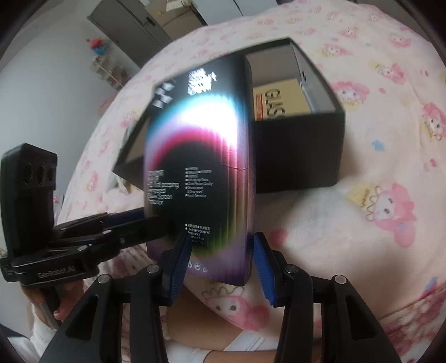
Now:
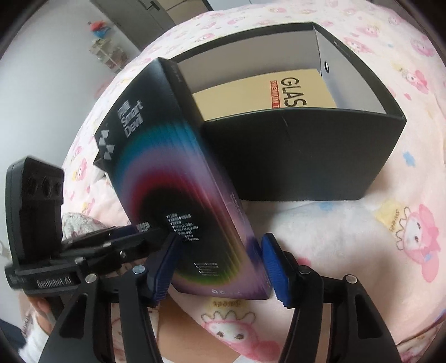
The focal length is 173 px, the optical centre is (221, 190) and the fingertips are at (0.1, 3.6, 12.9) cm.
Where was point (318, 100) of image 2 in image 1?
[294, 108]
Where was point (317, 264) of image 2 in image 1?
[294, 242]
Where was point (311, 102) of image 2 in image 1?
[288, 110]
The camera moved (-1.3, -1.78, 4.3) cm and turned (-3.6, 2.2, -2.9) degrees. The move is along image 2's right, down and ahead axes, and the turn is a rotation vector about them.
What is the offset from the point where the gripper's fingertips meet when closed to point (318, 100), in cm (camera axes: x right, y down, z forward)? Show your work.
Match in image 1: (294, 108)
Lens distortion: too large to triangulate
Depth ~ 16.2 cm
Right of the camera ~ 11.7 cm
Down from the camera ~ -10.9 cm
Offset = (right, down, depth) - fingertips = (11.7, -10.9, 16.2) - (0.1, 3.6, 12.9) = (11.6, -14.5, 3.3) cm
Between the fingers? no
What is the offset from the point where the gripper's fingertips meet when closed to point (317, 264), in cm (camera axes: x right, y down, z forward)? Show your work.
Match in image 1: (294, 242)
Lens distortion: too large to triangulate
Depth ~ 11.5 cm
Right of the camera ~ 7.9 cm
Down from the camera ~ 6.0 cm
Offset = (right, down, depth) - fingertips = (7.9, 6.0, 11.5) - (0.1, 3.6, 12.9) = (7.8, 2.4, -1.4) cm
Between the fingers? no
